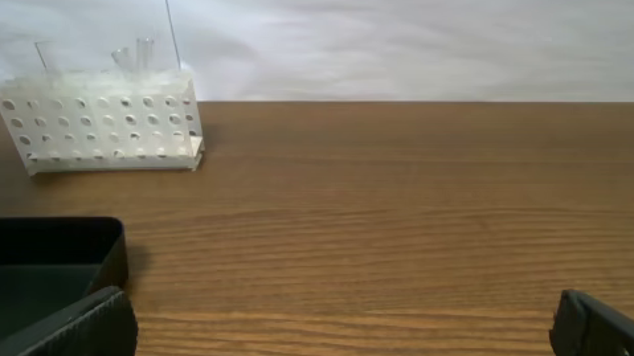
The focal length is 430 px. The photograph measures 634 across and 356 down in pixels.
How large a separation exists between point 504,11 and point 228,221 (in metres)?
0.440

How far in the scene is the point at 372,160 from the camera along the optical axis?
0.489 metres

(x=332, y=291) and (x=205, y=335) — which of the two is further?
(x=332, y=291)

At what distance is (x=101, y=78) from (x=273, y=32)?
0.742 feet

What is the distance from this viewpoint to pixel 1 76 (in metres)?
0.633

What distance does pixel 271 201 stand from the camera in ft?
1.399

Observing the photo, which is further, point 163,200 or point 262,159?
point 262,159

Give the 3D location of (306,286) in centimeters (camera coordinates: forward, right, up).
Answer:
(33.2, -0.8, -8.3)

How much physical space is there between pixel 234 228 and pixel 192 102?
155 millimetres

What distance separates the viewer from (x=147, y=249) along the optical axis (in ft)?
1.225

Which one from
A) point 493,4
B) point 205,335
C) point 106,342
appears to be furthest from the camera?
point 493,4

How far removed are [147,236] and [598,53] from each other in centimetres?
61.1

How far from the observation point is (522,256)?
0.351 meters

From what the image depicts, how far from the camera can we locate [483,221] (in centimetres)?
39.2

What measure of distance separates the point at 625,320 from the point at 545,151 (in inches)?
18.78

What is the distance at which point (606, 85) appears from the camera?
1.971ft

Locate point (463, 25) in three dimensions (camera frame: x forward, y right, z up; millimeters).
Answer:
(563, 194, 201)

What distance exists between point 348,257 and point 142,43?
1.385 feet

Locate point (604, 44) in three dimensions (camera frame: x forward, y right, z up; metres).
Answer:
(0.568, 0.392, 0.183)

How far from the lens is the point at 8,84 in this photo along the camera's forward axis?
451 mm

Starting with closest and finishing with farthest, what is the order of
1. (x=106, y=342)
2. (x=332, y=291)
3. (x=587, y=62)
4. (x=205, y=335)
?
(x=106, y=342) → (x=205, y=335) → (x=332, y=291) → (x=587, y=62)

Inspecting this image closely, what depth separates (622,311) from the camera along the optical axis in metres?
0.299

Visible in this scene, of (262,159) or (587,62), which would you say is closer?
(262,159)
